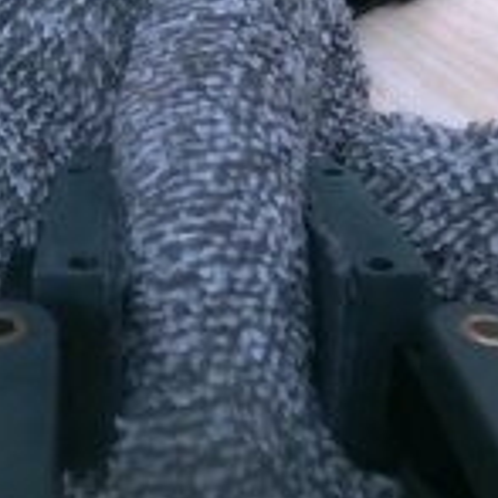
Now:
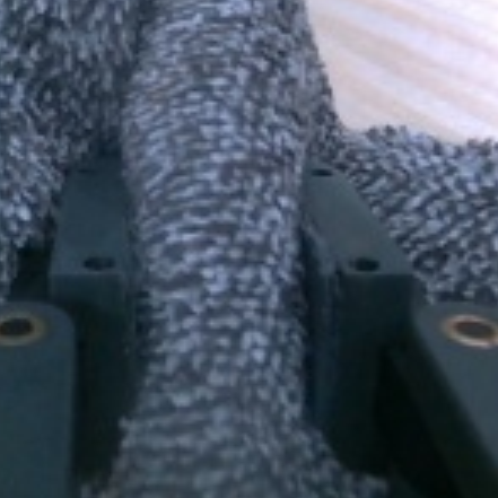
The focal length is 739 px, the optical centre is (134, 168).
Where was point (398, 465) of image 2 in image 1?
on the gripper
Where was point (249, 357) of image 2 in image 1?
moved
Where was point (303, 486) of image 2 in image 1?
on the gripper
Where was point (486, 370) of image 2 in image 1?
on the gripper
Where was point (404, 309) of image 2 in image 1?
on the gripper
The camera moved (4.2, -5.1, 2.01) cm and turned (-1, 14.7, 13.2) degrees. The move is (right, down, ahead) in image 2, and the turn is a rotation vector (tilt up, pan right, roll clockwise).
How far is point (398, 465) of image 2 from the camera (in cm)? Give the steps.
In image 1: it moves with the camera, so can't triangulate
Depth: about 6.8 cm
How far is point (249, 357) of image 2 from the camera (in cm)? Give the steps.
In image 1: it moved, so can't triangulate
Depth: about 6.5 cm
